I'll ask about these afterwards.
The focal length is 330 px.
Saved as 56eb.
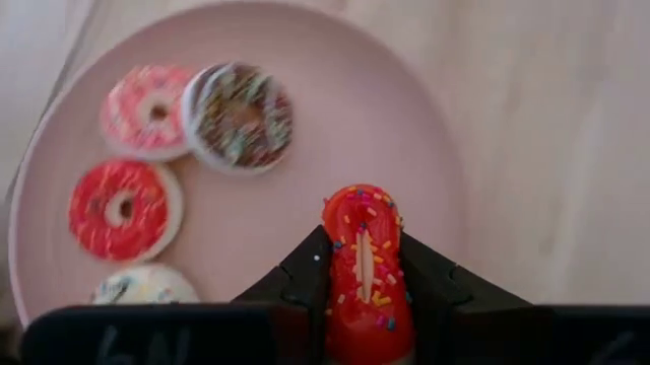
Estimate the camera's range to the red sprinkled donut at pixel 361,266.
0.080 metres
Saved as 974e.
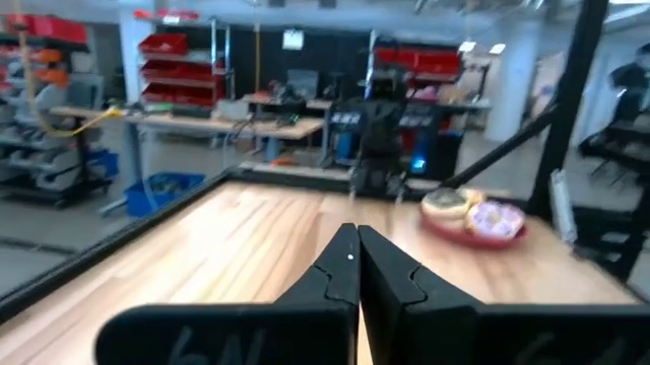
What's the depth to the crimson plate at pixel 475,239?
0.540 metres
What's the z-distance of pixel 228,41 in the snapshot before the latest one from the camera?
0.169 metres
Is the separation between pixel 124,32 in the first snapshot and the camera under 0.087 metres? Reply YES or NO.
NO
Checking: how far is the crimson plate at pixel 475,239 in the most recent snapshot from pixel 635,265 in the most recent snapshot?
0.445 metres
